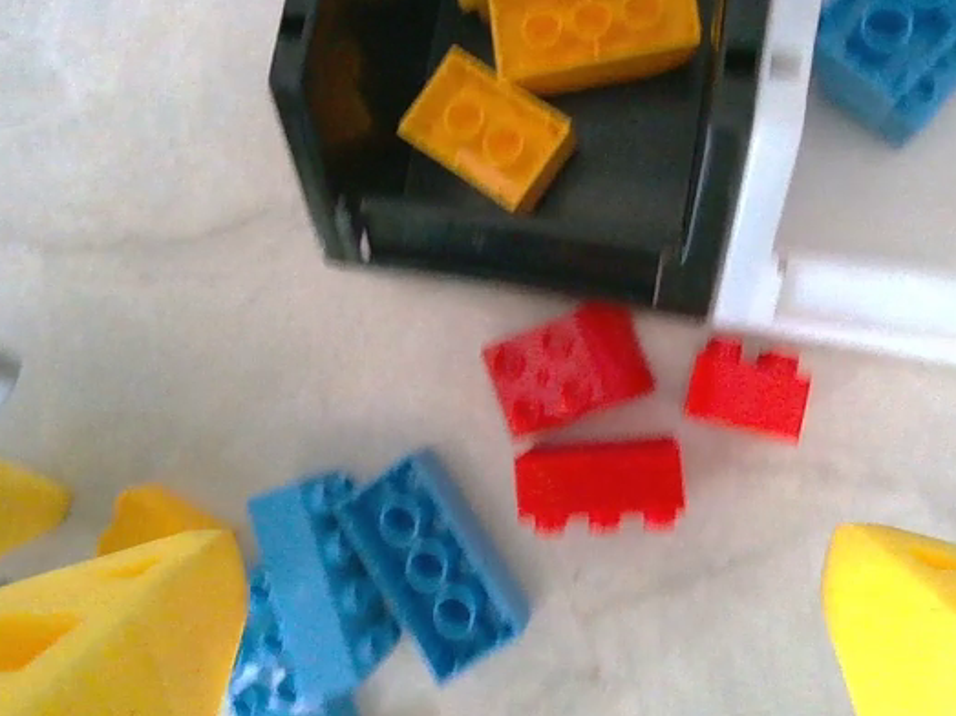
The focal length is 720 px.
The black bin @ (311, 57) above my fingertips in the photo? Yes.
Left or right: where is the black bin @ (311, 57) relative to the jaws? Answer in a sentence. With respect to the fingers, the black bin @ (311, 57) is located on the left.
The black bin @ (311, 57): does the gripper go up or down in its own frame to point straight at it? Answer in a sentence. To aim directly at the black bin @ (311, 57), the end effector must shift, in its own frame, up.
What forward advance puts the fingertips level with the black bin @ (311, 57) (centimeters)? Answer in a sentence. The approach depth from the fingertips to the black bin @ (311, 57) is about 12.8 centimeters.
